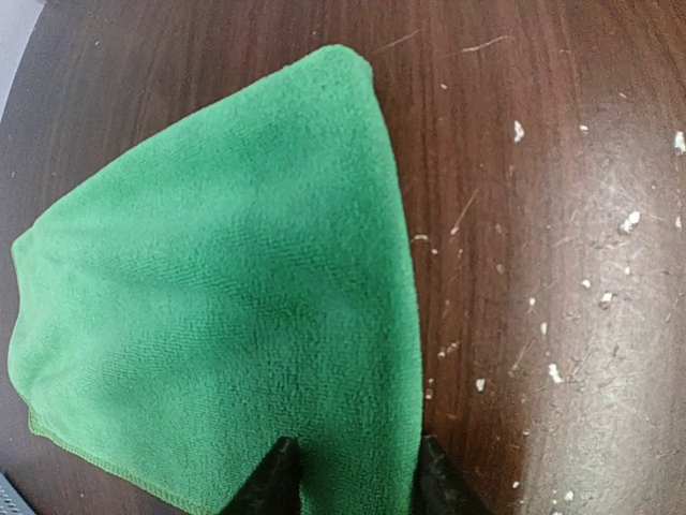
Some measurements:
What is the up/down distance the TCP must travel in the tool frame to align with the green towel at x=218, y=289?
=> 3.6 cm up
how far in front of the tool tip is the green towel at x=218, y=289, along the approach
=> ~3.3 cm
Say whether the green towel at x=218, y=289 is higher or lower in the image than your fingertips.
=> higher
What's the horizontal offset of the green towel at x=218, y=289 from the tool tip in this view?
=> 4.4 cm to the left
